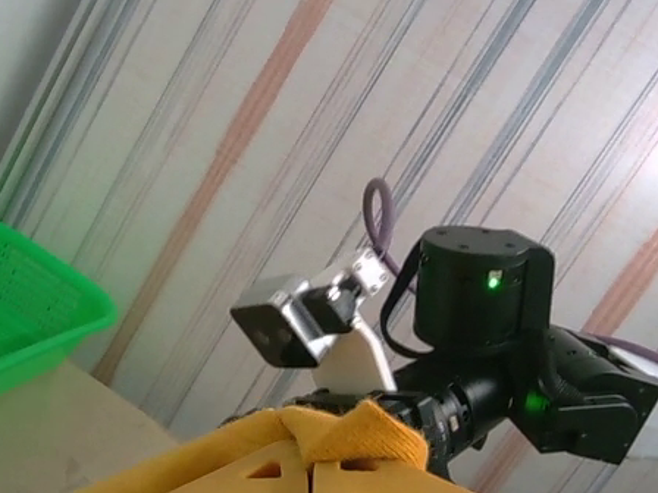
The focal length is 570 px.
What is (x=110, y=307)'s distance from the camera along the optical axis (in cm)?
72.6

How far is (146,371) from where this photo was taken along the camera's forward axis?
2.640ft

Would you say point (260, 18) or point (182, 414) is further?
point (182, 414)

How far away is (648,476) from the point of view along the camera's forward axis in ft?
2.401

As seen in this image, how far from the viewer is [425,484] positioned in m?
0.074

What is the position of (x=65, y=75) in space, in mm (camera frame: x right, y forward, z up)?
(-361, 767, 234)

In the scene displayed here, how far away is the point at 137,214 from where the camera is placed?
2.592 feet

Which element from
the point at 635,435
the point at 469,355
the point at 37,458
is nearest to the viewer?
the point at 469,355

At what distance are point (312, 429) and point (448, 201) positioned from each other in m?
0.681

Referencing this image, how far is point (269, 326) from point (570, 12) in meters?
0.624

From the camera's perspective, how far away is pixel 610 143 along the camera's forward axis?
71.1cm

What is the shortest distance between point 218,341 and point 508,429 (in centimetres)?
40.4

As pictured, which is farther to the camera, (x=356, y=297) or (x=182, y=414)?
(x=182, y=414)

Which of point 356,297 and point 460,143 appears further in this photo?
point 460,143

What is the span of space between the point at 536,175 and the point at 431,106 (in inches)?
6.20

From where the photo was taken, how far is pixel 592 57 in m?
0.706

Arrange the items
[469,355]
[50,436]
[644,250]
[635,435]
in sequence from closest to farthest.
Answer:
1. [469,355]
2. [635,435]
3. [50,436]
4. [644,250]

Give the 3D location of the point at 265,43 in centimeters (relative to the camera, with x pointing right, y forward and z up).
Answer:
(-8.4, 75.0, 26.7)

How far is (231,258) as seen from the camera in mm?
780

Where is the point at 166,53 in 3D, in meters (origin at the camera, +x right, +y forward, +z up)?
(-0.219, 0.766, 0.261)

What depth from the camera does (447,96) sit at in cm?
73.0

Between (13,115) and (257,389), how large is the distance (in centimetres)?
52.0

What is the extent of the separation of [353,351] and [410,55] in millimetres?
535
